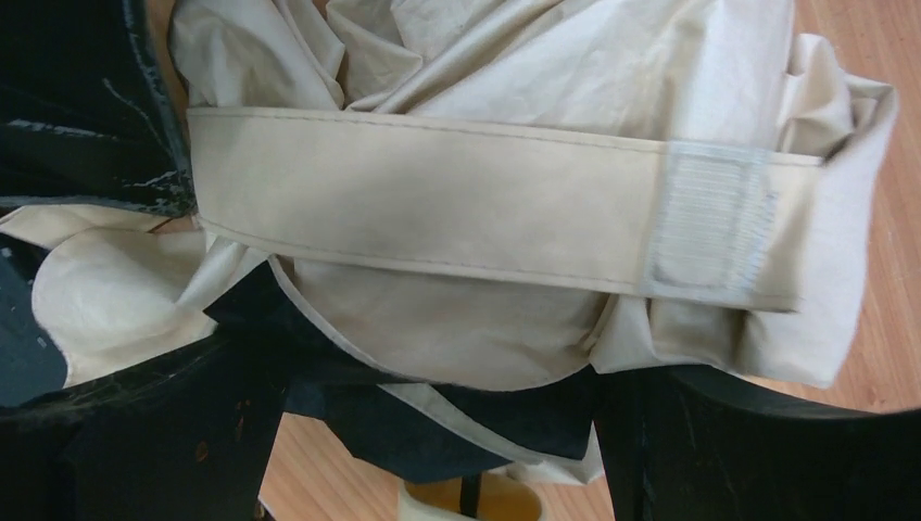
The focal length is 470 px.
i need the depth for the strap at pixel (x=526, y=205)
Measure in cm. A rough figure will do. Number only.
8
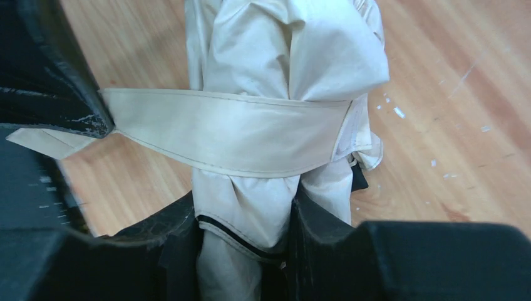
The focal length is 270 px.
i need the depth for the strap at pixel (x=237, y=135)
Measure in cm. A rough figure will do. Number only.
10
